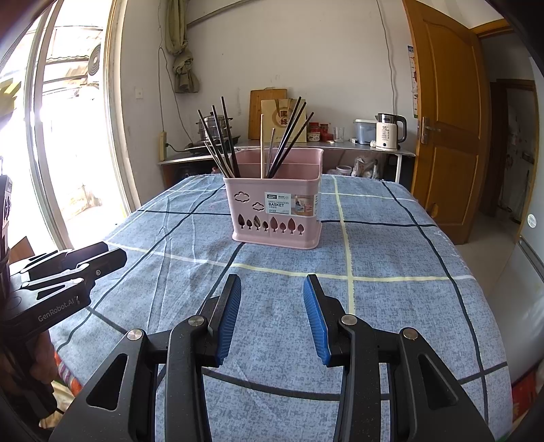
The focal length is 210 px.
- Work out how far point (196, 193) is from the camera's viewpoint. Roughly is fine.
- Its depth is about 23 inches.
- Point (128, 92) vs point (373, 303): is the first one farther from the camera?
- Yes
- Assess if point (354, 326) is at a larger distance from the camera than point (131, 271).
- No
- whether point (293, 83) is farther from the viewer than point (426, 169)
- Yes
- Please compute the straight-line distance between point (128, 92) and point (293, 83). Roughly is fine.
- About 50 inches, straight-line.
